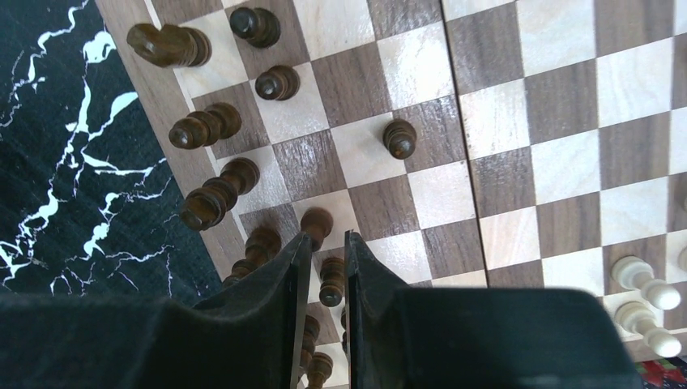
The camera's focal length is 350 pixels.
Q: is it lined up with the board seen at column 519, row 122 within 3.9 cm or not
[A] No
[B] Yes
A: A
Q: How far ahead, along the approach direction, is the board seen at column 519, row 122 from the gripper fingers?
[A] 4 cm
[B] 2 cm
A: A
